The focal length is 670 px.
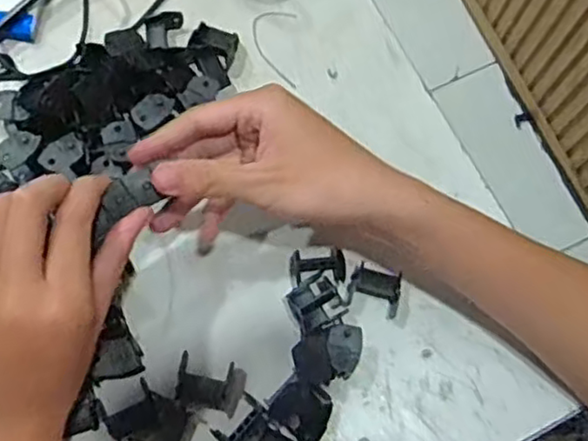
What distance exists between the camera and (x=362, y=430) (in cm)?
40.8

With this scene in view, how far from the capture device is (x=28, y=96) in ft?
1.419

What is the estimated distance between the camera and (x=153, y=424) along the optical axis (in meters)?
0.394

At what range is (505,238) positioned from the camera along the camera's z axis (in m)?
0.372

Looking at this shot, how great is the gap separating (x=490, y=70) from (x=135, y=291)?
1.220 m

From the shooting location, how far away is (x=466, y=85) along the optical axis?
1464mm

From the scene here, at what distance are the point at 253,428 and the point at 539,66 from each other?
1185 mm

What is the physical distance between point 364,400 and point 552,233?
112.6cm

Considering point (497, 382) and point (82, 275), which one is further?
point (497, 382)

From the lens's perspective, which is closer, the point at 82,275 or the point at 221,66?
the point at 82,275

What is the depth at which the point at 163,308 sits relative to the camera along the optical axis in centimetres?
42.4

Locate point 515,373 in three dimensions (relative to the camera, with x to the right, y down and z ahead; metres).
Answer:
(0.141, 0.098, 0.424)

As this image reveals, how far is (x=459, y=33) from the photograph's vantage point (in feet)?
5.029

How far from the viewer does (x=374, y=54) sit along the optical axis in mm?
495

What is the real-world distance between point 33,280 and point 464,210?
0.730 feet

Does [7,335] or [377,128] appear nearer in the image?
[7,335]

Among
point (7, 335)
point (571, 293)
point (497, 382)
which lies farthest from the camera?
point (497, 382)

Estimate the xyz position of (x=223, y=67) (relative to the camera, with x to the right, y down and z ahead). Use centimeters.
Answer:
(-5.0, -10.9, 47.5)

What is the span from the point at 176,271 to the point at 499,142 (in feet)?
3.825

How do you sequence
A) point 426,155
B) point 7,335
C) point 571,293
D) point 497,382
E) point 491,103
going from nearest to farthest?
point 7,335
point 571,293
point 497,382
point 426,155
point 491,103

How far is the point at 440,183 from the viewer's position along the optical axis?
45.7 cm

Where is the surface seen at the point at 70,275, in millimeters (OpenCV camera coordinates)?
(-100, 25, 298)

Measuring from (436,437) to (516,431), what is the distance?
0.051 m
